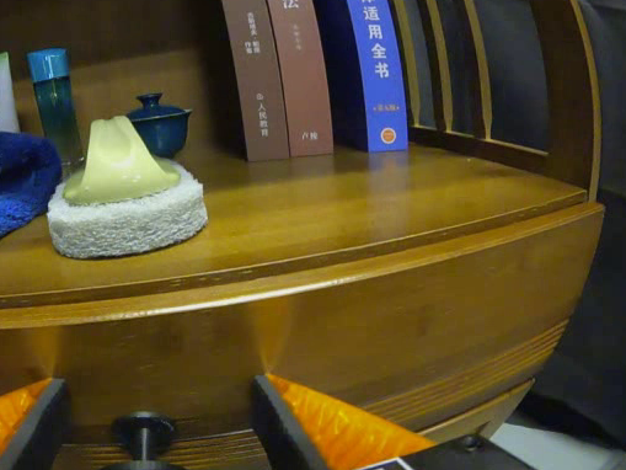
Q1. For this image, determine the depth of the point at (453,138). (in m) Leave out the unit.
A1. 0.322

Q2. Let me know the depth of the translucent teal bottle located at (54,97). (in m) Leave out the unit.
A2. 0.289

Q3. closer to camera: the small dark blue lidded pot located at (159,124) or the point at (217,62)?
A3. small dark blue lidded pot located at (159,124)

